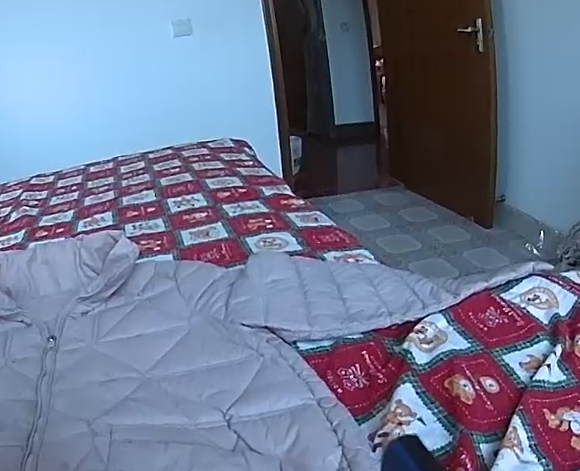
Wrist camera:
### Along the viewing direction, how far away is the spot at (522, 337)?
Somewhere near 46.0 centimeters.

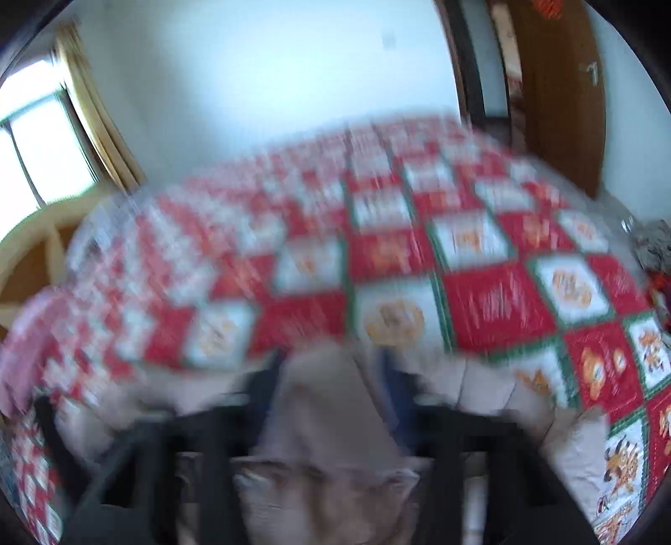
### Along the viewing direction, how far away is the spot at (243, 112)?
Somewhere near 148.1 centimeters.

